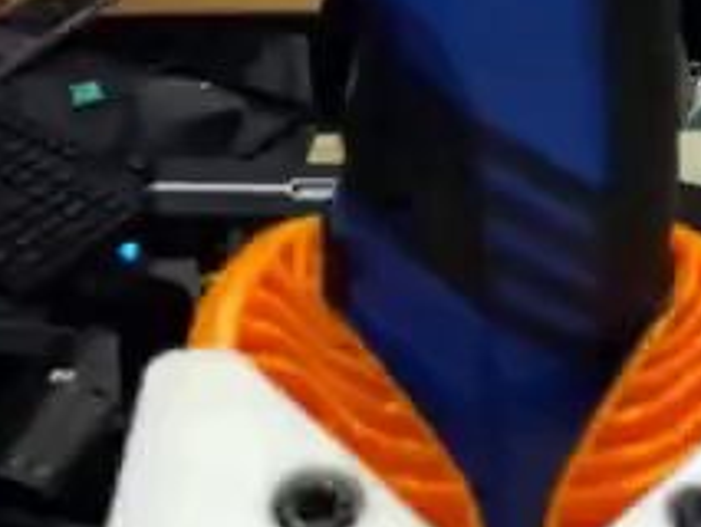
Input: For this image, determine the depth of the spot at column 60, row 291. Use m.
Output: 0.827
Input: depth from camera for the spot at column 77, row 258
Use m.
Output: 0.817
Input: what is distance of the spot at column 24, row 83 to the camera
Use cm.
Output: 105.7
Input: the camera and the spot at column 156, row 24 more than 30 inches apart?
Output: Yep.
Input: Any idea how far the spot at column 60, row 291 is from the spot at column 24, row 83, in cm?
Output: 30.0
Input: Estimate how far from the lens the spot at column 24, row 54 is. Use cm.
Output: 108.5
